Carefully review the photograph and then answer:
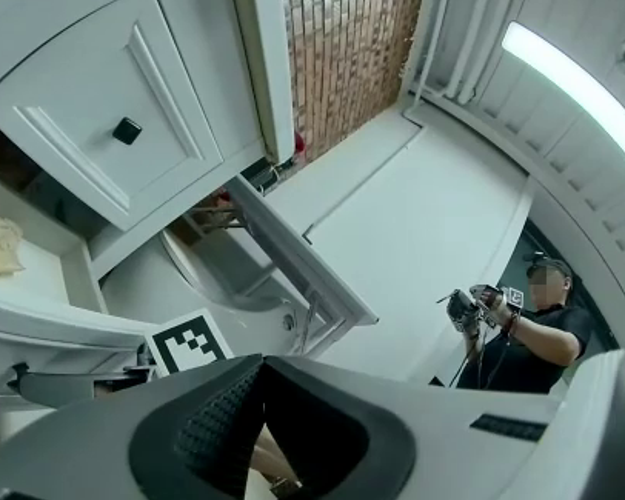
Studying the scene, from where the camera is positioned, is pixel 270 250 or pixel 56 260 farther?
pixel 270 250

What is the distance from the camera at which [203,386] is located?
0.071m

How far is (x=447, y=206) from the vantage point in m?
1.413

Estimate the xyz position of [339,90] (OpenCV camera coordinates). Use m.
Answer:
(0.180, -0.899, 1.166)

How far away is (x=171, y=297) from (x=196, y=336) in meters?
0.512

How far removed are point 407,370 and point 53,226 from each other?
4.461ft

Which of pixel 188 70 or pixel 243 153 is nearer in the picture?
pixel 188 70

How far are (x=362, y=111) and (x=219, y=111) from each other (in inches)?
59.99

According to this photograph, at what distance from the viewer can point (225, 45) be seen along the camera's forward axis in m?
0.228

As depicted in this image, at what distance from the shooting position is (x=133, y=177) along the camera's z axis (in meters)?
0.268

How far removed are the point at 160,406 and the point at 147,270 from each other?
0.721m

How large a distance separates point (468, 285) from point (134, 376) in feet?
4.920

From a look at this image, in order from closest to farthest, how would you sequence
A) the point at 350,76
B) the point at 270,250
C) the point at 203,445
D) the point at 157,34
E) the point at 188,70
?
the point at 203,445 → the point at 157,34 → the point at 188,70 → the point at 270,250 → the point at 350,76

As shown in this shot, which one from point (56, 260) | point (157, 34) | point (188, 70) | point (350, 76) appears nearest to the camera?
point (157, 34)

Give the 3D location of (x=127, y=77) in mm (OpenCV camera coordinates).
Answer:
(-201, -198, 171)

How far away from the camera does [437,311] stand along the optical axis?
3.850 feet

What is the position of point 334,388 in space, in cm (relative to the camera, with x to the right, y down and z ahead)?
(0.9, 4.8, 7.6)

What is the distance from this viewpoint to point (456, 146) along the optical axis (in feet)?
5.305

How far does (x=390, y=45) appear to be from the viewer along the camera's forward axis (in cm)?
116.6

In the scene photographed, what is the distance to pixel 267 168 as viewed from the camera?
2.498ft

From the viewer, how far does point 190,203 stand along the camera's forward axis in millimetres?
390

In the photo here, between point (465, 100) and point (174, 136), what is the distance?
2.191 metres

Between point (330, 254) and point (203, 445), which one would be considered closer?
point (203, 445)
